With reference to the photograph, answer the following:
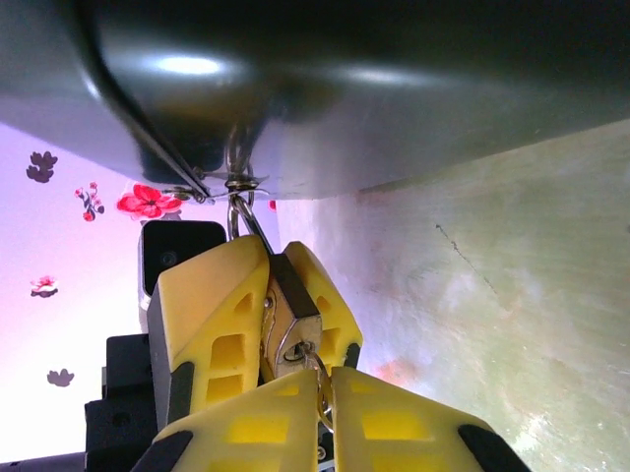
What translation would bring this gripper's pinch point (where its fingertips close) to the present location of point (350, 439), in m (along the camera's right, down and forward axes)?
(0.004, -0.004, -0.032)

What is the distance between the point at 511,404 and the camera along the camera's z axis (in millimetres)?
115

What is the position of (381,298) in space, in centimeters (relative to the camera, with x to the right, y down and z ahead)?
(3.6, 3.5, 21.5)

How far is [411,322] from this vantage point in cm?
17.8

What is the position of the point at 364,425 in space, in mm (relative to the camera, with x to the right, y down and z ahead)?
(8, 34, 69)

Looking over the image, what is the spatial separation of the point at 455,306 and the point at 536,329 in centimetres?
3.9

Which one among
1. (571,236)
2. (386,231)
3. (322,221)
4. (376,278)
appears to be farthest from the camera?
(322,221)

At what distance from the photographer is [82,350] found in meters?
0.679

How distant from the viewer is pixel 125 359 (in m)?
0.151

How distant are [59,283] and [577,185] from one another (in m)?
0.790

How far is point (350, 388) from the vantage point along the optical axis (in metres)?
0.078

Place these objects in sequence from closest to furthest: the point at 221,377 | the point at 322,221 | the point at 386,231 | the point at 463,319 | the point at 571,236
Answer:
the point at 571,236 → the point at 221,377 → the point at 463,319 → the point at 386,231 → the point at 322,221

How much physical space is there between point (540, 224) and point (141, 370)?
0.147 metres

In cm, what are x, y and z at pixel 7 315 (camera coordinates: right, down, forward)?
(-53.9, 13.7, 65.8)

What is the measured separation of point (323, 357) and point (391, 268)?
0.084m

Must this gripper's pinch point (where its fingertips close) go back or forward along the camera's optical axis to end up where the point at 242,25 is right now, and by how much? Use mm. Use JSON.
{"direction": "back", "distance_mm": 50}

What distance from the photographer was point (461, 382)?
143 mm

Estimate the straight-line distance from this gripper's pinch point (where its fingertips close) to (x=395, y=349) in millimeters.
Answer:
120

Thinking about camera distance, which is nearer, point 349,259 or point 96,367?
point 349,259

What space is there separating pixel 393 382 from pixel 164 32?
8.21 inches

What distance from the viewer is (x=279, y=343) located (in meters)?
0.100

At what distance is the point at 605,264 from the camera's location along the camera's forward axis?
0.262 ft

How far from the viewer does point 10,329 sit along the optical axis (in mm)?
658

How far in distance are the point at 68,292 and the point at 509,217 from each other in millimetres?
764

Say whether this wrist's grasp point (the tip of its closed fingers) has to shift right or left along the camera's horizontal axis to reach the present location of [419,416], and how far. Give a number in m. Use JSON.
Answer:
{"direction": "right", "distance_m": 0.017}

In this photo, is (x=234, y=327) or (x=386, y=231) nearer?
(x=234, y=327)

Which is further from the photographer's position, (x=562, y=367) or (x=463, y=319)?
(x=463, y=319)
